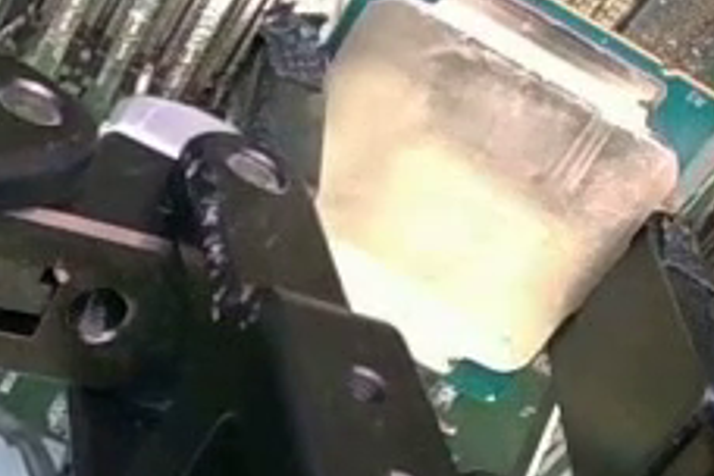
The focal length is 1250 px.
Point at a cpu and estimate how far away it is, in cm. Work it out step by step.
Pixel: (483, 167)
Endpoints: (327, 85), (614, 253)
Apparent span = √((614 − 327)² + (253 − 85)²) = 333 px
Real span ≈ 4.0 cm
Depth = focal length × real span / apparent span = 1250 × 4.0 / 333 = 15.0 cm
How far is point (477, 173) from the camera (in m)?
0.14
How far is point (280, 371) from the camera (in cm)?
8.5
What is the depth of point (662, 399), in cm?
13.2
